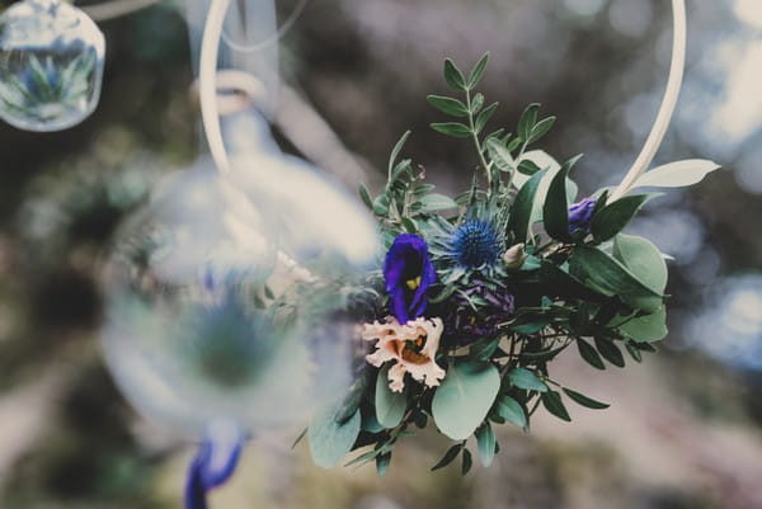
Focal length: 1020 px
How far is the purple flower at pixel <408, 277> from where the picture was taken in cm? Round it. The camera is 56 cm from the purple flower at pixel <408, 277>.
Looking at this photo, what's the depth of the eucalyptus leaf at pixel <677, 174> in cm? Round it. The eucalyptus leaf at pixel <677, 174> sits about 58 cm away.
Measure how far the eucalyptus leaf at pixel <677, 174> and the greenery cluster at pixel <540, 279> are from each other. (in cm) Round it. I get 10 cm.
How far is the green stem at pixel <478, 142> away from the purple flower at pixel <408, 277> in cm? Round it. I'd say 10 cm.
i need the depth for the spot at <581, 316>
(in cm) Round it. It's about 55 cm away.
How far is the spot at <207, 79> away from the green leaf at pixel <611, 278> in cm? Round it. I get 28 cm.
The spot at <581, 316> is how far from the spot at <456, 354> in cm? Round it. I'd say 8 cm.
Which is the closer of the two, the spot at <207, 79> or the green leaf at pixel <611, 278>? The green leaf at pixel <611, 278> sits closer.
